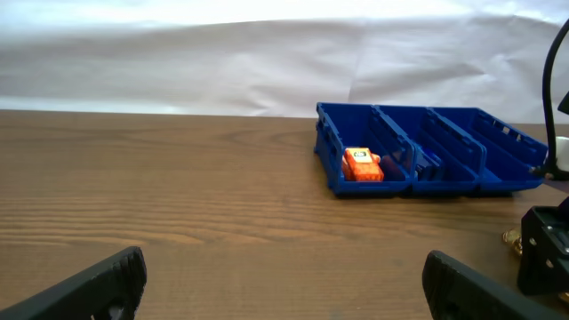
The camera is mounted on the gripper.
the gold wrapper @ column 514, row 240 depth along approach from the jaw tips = 8.2 inches.
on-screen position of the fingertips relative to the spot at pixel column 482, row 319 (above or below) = Above.
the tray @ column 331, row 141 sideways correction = 2.2 inches right.
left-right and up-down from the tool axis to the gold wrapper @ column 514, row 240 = 10.6 inches right / 6.4 inches down.
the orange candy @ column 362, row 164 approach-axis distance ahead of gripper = 11.2 inches.
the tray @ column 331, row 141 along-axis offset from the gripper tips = 12.3 inches.
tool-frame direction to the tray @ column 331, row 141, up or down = Down.
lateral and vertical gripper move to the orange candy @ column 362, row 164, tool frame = 3.8 inches right / 4.2 inches down.
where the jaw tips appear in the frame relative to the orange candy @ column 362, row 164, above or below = Below.
